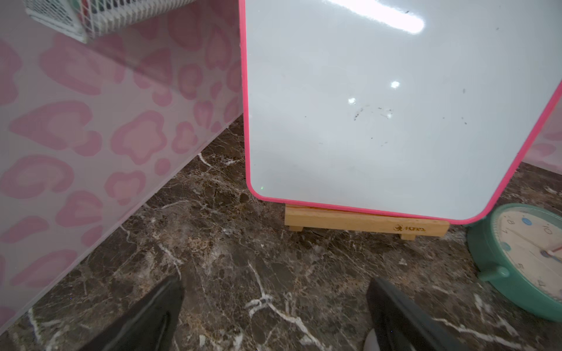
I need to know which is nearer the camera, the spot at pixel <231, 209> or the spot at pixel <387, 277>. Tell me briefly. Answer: The spot at pixel <387, 277> is closest.
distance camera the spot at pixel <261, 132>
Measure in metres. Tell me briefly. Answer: Somewhere near 0.220 m.
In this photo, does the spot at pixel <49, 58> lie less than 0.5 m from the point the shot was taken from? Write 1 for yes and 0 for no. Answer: 1
